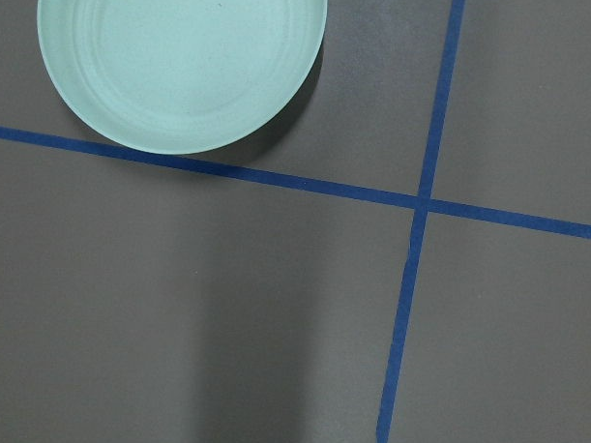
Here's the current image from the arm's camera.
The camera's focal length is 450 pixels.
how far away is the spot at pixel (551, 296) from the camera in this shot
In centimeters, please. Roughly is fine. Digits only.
34

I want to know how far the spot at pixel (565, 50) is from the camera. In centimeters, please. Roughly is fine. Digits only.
34

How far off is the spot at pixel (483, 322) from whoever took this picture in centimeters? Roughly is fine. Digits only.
34

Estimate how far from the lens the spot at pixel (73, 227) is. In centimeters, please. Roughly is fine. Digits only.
37

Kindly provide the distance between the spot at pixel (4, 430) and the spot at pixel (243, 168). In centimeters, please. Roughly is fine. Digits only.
30

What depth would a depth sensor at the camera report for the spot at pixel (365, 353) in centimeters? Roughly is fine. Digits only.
35

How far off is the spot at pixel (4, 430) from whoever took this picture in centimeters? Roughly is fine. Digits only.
38

